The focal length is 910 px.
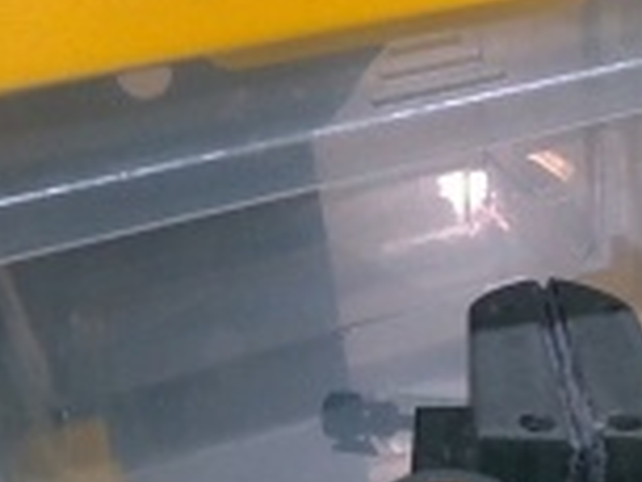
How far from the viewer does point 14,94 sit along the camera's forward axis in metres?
0.077

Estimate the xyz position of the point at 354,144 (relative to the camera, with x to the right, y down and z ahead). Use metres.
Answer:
(0.003, -0.009, 0.085)

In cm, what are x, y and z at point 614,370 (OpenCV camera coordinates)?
(2.9, 1.3, 8.7)

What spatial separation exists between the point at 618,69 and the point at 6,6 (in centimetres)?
5.5

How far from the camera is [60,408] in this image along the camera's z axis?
89 millimetres

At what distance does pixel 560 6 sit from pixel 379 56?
1.8cm

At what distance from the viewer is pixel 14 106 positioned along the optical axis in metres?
0.078

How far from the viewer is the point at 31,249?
0.078m

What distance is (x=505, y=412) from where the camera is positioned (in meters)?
0.082

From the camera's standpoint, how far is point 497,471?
79 mm

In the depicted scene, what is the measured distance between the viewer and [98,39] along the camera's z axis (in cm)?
7.2

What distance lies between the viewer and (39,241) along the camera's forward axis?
0.078m
